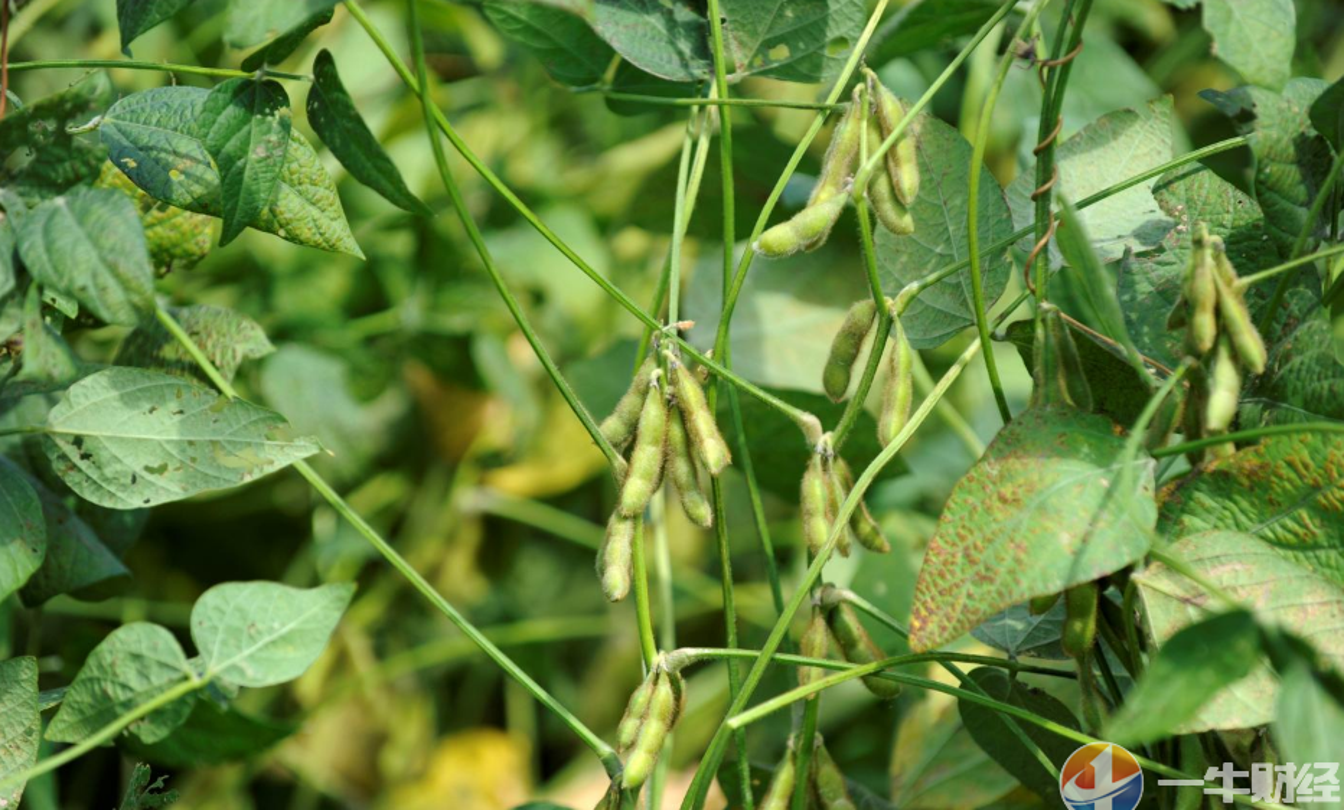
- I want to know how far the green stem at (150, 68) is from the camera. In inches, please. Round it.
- about 22 inches
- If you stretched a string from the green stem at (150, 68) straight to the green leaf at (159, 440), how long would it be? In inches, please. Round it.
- about 5 inches
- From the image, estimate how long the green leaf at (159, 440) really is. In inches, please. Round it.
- about 3 inches
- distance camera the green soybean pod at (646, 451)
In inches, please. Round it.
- about 21 inches
